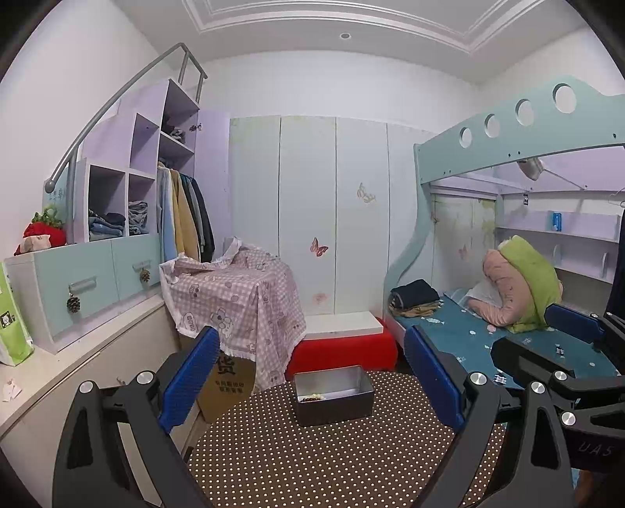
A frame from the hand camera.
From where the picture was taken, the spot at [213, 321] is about 3 feet away.
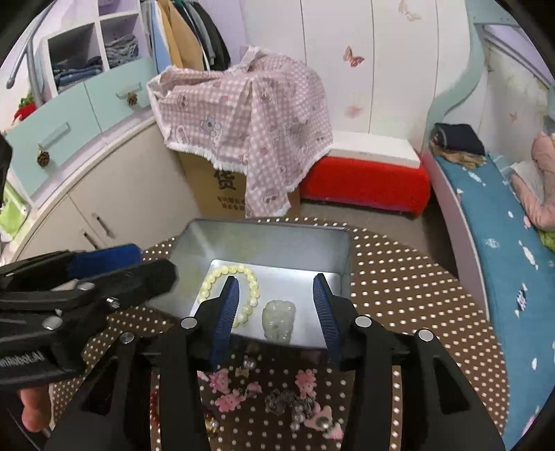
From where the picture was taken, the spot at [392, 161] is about 3 feet away.
